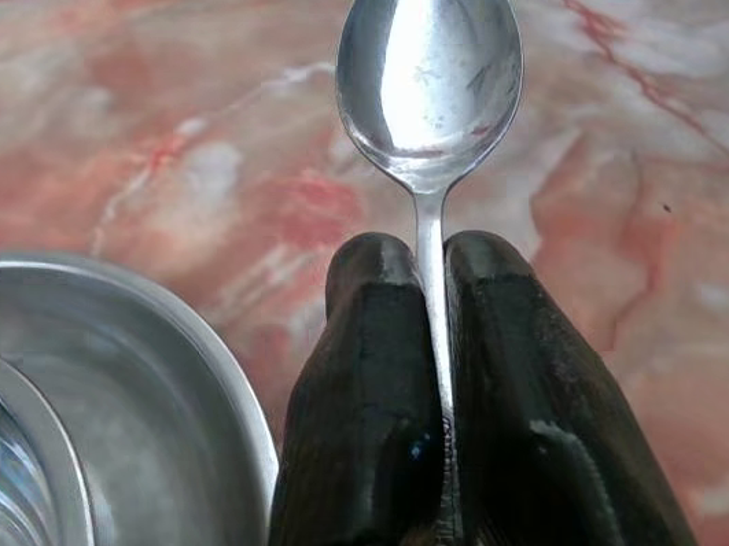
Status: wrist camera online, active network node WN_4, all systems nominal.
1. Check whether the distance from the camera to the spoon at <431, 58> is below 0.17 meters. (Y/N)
Y
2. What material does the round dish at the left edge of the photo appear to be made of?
Shiny metal
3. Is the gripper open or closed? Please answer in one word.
Closed
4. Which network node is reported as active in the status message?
WN_4
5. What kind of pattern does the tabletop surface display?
A marbled, veined pattern
